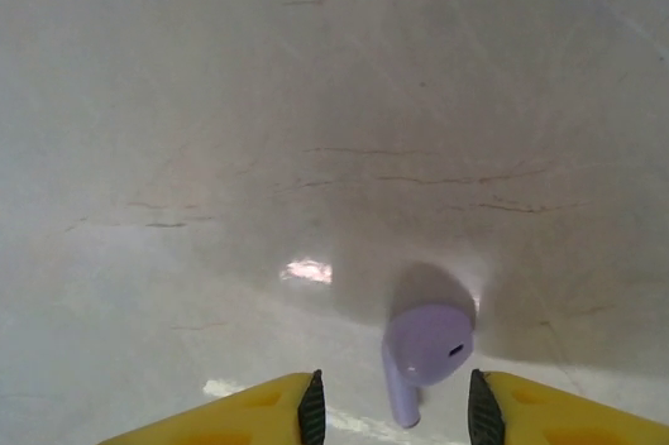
- depth from camera for the lilac earbud located at (428, 340)
Measure in centimetres. Return JSON.
- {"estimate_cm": 9.6}
- Any idea how wide the lilac earbud located at (428, 340) is in centimetres? Return JSON.
- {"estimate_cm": 1.4}
